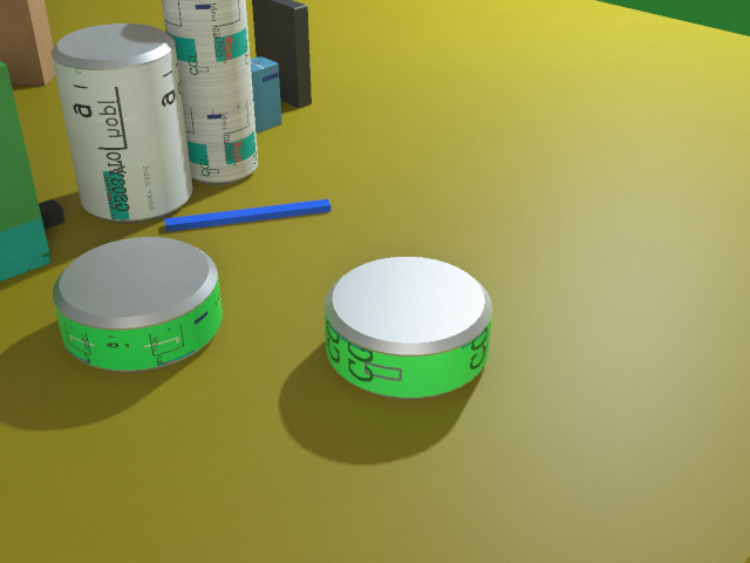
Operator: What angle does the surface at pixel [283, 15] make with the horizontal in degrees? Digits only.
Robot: 90
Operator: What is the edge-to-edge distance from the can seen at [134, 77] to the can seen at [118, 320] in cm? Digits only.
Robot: 7.1
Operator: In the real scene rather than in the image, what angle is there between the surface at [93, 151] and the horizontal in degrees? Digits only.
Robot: 90
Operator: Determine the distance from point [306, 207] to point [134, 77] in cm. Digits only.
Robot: 13.6
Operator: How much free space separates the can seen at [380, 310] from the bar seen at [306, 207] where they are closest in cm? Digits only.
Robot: 11.5
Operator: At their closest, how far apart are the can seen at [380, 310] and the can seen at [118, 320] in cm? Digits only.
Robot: 5.9
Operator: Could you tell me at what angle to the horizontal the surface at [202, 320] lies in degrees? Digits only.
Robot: 90
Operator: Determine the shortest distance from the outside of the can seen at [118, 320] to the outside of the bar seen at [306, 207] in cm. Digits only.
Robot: 6.1
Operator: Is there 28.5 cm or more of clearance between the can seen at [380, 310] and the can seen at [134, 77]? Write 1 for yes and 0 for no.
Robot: 0
